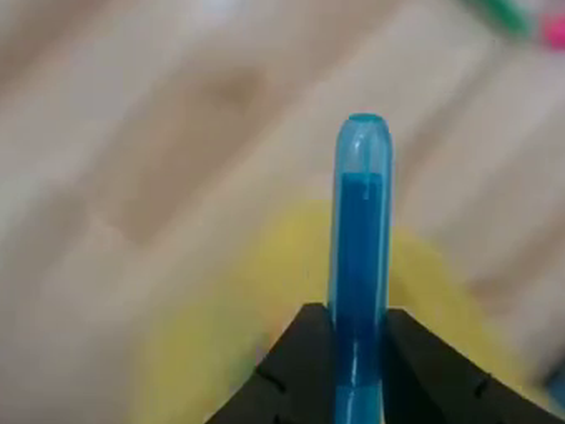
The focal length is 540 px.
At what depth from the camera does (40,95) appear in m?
0.182

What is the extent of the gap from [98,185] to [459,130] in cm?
15.1

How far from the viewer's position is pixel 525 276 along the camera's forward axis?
28.4 centimetres

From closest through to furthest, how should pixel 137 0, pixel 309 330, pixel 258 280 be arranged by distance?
1. pixel 309 330
2. pixel 137 0
3. pixel 258 280

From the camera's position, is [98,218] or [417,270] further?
[417,270]

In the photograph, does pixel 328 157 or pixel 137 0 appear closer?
pixel 137 0

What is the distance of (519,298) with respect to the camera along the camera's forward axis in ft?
0.946

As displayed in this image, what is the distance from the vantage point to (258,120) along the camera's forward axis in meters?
0.207

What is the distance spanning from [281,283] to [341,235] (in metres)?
0.138

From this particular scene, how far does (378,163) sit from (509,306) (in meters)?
0.226

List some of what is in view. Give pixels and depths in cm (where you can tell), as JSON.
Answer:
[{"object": "blurred yellow bin", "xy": [235, 325]}, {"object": "blue marker", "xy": [359, 250], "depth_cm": 10.0}]

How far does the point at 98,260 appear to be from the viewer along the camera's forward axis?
208 mm

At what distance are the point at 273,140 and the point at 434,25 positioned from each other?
79mm

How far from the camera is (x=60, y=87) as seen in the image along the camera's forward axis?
0.599 feet

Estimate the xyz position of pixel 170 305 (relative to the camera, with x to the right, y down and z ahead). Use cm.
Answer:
(-4.6, 3.9, 22.4)

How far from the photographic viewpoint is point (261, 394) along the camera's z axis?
68 mm

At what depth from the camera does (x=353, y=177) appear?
0.326 ft

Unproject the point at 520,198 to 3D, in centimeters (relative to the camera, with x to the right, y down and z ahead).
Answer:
(11.9, -0.7, 26.2)
